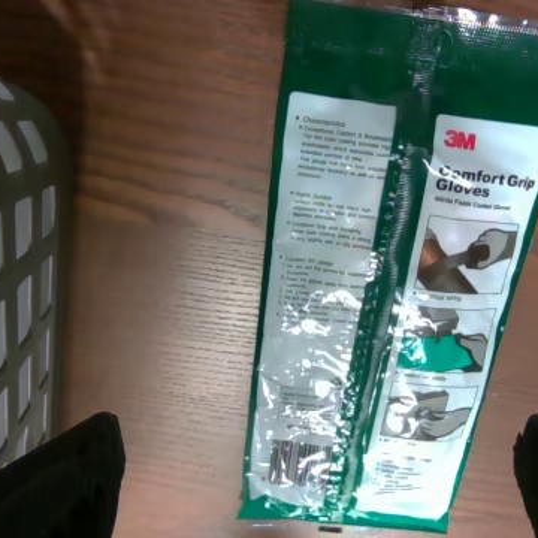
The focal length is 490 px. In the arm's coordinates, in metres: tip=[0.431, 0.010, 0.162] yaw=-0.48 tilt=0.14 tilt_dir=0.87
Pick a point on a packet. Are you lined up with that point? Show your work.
Packet: pixel (429, 91)
Where the gripper would land: (302, 237)
Gap right in the picture ≈ 0.058 m
Gap up in the picture ≈ 0.070 m
Picture right, in the arm's axes = (cos(yaw), sin(yaw)) = (cos(-0.48), sin(-0.48)) = (0.887, -0.462)
Picture up, in the arm's axes = (-sin(yaw), cos(yaw)) = (0.462, 0.887)
Move = gap right * picture right + gap up * picture up = 0.058 * (0.887, -0.462) + 0.070 * (0.462, 0.887) = (0.084, 0.035) m
Goal = tip + move = (0.431, 0.010) + (0.084, 0.035) = (0.515, 0.045) m
Distance to move = sqrt(0.084^2 + 0.035^2) = 0.091 m
Lined up (within 0.02 m)? 0.091 >= 0.02, so no
